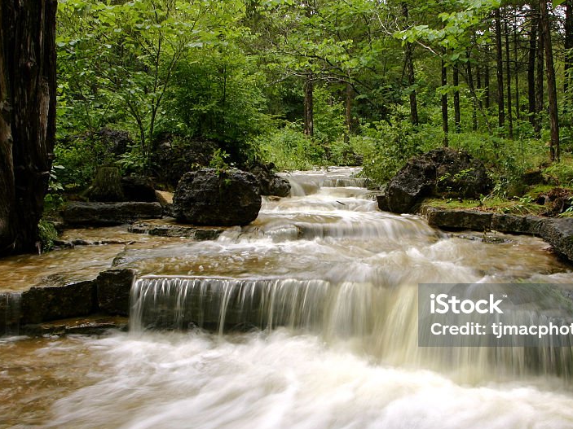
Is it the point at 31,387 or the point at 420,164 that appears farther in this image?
the point at 420,164

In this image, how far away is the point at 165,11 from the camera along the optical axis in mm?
8897

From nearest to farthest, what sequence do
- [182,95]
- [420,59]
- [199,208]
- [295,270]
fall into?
[295,270] → [199,208] → [182,95] → [420,59]

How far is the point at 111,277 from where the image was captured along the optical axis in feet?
16.2

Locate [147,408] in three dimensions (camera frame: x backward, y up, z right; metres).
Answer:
(-3.41, -1.46, -1.03)

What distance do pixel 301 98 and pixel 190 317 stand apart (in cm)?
2126

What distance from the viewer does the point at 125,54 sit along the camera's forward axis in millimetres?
11209

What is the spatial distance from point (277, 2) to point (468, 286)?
8.17 meters

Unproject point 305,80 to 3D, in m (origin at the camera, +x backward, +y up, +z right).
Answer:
(-15.64, 4.73, 0.72)

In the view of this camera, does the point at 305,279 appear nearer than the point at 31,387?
No

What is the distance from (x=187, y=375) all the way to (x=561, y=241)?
4467mm

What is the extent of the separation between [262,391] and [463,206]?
5.72 m

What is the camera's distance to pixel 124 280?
16.2ft

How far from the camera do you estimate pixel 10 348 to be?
14.4 feet

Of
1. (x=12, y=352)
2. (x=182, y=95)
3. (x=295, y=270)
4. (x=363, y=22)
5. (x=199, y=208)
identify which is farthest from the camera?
(x=363, y=22)

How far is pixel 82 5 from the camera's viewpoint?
27.1 ft

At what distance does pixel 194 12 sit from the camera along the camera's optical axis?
8857 mm

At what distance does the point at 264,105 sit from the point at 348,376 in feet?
32.9

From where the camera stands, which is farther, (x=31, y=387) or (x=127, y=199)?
(x=127, y=199)

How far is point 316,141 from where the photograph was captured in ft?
57.0

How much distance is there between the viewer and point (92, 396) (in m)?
3.53

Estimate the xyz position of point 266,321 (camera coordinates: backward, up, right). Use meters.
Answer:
(-4.67, -1.14, -0.19)

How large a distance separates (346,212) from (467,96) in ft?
38.4
